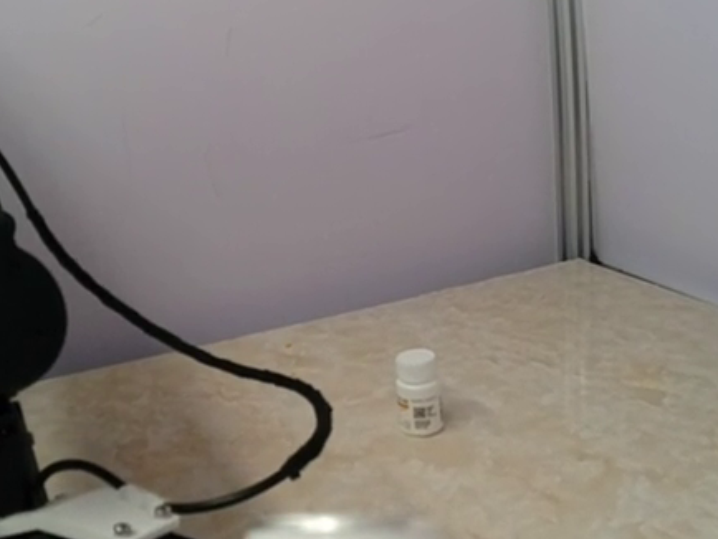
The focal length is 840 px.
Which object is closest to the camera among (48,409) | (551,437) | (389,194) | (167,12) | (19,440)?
(19,440)

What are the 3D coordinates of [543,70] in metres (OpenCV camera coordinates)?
(0.225, -0.241, 0.997)

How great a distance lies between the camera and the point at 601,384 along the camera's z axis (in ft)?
2.208

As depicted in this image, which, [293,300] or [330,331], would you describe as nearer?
[330,331]

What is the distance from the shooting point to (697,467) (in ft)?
1.761

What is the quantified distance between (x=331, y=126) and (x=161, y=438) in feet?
1.314

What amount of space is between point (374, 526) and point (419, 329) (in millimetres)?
337

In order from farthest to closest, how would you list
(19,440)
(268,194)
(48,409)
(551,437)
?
(268,194), (48,409), (551,437), (19,440)

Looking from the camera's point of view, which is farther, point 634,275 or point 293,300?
point 634,275

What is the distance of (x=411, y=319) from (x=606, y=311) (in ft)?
0.648

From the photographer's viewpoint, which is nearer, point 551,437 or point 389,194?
point 551,437

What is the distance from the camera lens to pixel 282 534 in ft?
1.672

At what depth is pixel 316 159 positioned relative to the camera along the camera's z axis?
2.950 ft

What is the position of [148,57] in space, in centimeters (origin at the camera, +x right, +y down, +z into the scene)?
(-20.7, -20.8, 79.8)

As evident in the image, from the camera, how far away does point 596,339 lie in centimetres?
76.4

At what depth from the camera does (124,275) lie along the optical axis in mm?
842

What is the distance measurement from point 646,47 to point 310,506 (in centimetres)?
62.6

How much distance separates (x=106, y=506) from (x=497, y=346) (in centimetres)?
50.5

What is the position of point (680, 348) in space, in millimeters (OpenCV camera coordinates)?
(286, 71, 726)

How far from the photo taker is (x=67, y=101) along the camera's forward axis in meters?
0.776

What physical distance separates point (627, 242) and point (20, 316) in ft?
2.700

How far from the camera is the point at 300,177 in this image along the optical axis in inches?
35.27

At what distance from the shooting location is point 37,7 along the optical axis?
2.433 feet
